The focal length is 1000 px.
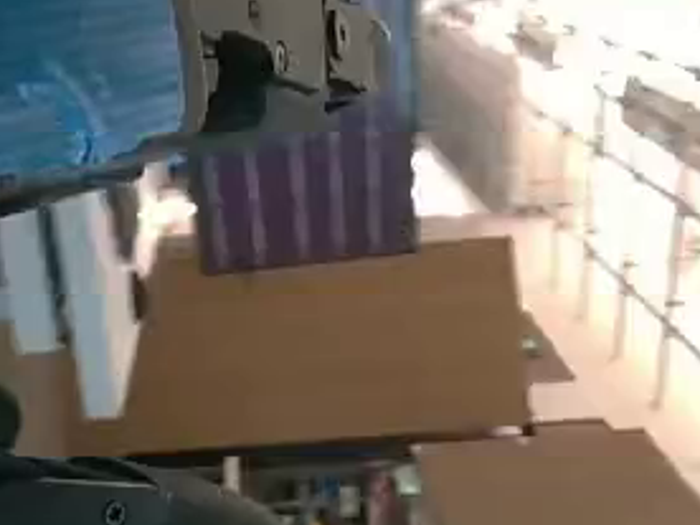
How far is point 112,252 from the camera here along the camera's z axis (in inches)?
58.97

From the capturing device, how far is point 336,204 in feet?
5.134

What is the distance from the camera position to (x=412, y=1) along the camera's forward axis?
1417 millimetres

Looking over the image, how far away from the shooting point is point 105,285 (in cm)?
142.9
